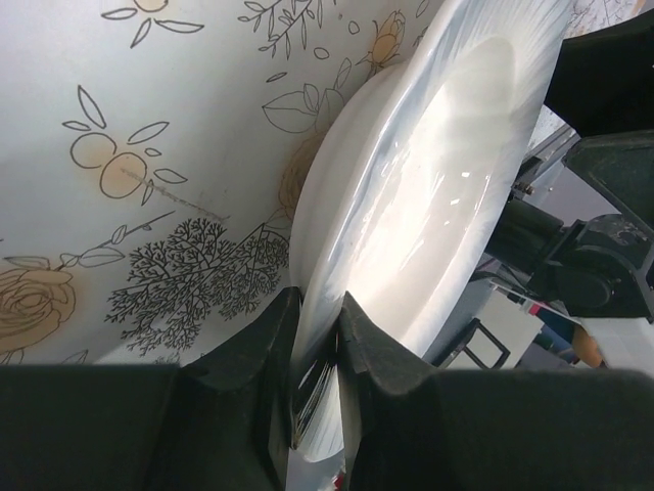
ok so point (389,127) and point (576,61), which one is further away from the camera in this shot Answer: Point (576,61).
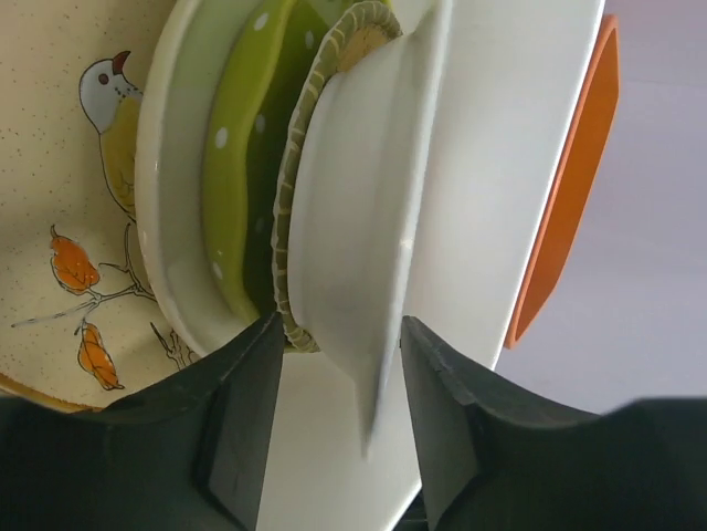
ok so point (371,387) and point (181,443), which one is further away from the camera in this shot Answer: Point (371,387).
